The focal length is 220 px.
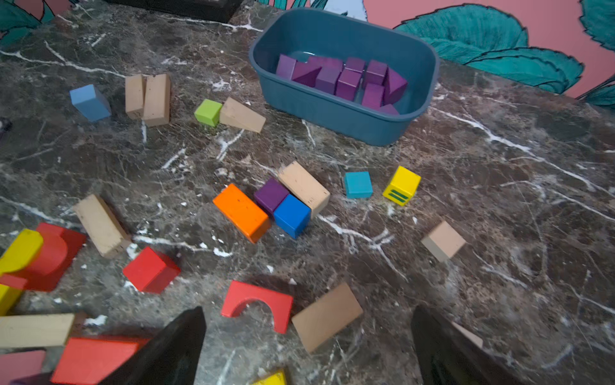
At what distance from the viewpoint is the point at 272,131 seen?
1.050 feet

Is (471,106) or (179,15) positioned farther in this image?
(179,15)

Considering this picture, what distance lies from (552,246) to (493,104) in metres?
0.221

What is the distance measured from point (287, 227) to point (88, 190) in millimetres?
261

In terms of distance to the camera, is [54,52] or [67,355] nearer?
[67,355]

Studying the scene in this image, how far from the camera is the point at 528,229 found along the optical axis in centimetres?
26.5

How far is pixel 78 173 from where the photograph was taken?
282 mm

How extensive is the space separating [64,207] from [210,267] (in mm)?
200

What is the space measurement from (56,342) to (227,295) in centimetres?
15.7

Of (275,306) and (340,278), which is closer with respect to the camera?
(275,306)

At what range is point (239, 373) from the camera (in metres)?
0.199

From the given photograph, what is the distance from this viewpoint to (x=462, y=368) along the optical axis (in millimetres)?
65

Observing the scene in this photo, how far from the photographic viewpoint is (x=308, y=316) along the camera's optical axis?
0.193 meters

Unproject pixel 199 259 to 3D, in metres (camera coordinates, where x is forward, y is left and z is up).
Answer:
(0.240, 0.118, -0.064)

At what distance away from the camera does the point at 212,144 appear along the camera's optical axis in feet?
1.006

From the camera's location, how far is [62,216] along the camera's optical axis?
0.257 metres

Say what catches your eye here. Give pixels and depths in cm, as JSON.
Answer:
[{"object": "dark blue storage bin", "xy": [332, 113], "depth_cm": 28.4}, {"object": "red arch", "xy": [263, 295], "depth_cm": 19.9}, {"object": "loose purple cube", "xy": [271, 196], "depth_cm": 24.3}]

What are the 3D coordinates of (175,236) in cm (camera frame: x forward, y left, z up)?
(25.0, 15.1, -4.2)
